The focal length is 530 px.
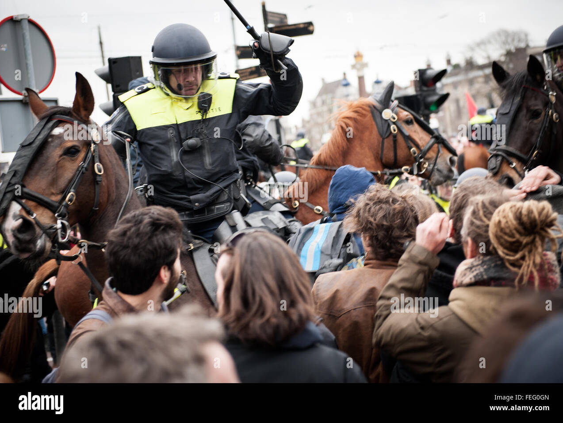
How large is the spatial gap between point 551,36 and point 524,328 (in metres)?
4.14

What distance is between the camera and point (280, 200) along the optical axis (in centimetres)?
535

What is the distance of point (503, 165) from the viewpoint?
13.8ft

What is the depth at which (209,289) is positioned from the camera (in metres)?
3.36

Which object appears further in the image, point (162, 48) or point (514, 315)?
point (162, 48)

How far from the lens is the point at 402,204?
9.67ft

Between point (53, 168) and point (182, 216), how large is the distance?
3.10 ft

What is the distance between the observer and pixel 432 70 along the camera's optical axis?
8747mm

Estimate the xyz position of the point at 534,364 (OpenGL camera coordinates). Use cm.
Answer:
(49, -30, -103)

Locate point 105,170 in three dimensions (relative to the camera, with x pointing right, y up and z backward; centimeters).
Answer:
(-116, 27, -351)

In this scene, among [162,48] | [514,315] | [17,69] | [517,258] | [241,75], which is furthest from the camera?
[241,75]

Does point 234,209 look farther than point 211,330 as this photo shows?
Yes

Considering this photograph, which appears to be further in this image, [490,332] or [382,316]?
[382,316]

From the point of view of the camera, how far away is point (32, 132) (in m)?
3.23

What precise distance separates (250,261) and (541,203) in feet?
3.96

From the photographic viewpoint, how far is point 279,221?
4.33 meters

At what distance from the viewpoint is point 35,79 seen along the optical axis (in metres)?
5.31

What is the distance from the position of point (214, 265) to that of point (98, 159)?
1013 millimetres

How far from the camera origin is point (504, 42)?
31456 mm

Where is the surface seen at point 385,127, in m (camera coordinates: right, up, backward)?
(1.13, 0.90, -5.73)

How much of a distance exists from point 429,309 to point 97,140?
2.29 meters

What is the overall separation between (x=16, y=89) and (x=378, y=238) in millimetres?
4045

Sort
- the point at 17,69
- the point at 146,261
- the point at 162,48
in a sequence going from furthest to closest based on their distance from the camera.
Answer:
the point at 17,69 → the point at 162,48 → the point at 146,261
